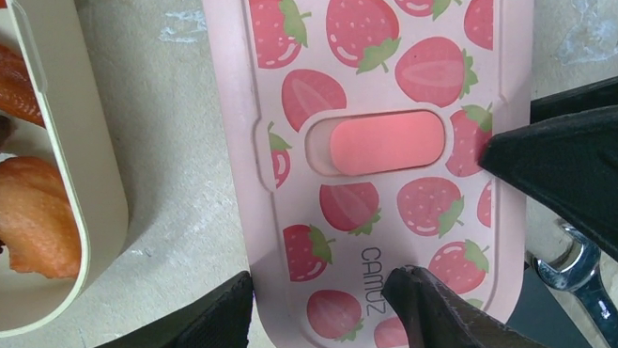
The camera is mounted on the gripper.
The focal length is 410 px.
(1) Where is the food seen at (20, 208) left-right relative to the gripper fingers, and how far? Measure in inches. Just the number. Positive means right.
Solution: -4.8
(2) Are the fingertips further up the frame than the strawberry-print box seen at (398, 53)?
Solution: No
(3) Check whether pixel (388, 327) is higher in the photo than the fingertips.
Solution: No
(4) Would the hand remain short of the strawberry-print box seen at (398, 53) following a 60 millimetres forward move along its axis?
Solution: No
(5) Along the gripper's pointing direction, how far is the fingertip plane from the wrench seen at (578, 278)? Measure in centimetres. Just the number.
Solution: 3.1
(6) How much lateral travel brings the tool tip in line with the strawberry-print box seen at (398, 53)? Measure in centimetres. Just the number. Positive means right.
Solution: 2.1
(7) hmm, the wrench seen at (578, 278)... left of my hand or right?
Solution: right
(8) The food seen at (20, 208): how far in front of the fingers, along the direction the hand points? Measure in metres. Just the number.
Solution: 0.021
